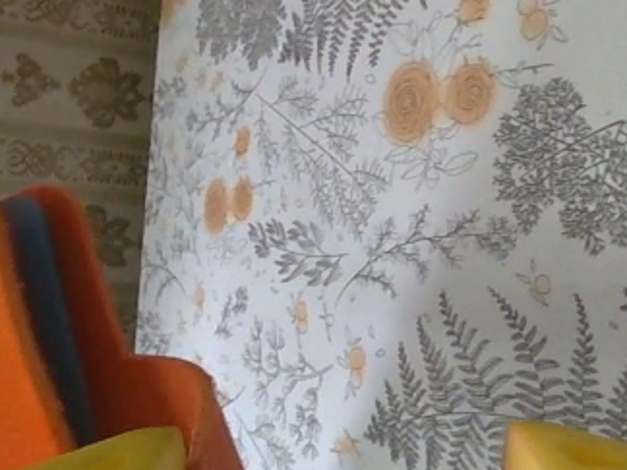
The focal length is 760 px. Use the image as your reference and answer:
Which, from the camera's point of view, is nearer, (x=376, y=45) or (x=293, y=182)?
(x=376, y=45)

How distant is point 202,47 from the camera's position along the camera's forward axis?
575mm

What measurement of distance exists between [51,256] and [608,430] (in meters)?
0.21

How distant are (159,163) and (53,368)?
53.8 centimetres

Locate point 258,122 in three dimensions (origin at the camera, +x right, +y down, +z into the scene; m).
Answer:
(-0.036, -0.073, 0.489)

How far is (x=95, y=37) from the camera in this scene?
0.71m

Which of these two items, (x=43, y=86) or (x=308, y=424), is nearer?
(x=308, y=424)

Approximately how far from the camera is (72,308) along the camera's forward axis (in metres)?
0.12

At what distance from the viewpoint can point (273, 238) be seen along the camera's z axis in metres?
0.46

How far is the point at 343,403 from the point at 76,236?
294 mm

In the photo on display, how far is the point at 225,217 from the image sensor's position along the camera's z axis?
1.720 ft

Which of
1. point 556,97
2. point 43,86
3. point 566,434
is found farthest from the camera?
point 43,86

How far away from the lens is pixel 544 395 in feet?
0.93

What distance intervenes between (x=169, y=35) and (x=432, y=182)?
377 millimetres

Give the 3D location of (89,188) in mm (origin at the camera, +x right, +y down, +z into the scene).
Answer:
(-210, -44, 716)

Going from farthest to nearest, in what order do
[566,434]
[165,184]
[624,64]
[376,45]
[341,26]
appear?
[165,184]
[341,26]
[376,45]
[624,64]
[566,434]

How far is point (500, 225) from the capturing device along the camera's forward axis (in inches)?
12.01

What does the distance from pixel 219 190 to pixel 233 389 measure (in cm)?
13.6

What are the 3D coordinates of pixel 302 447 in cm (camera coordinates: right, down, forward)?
(-0.6, 11.6, 42.5)

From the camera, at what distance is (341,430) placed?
39.3cm

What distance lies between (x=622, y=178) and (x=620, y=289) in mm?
38

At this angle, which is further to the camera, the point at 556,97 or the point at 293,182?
the point at 293,182

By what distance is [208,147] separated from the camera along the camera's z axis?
55.4 centimetres
